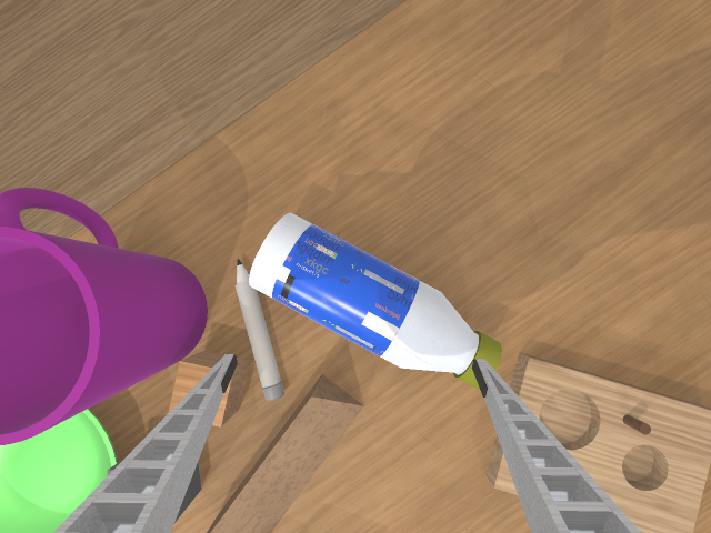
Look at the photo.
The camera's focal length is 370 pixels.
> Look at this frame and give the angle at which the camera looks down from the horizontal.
around 87°
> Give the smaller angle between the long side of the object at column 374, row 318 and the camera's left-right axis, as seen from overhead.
around 28°
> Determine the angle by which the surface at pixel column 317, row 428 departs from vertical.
around 36°
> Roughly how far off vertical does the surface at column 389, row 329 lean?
around 74°
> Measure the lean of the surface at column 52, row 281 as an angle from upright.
around 2°
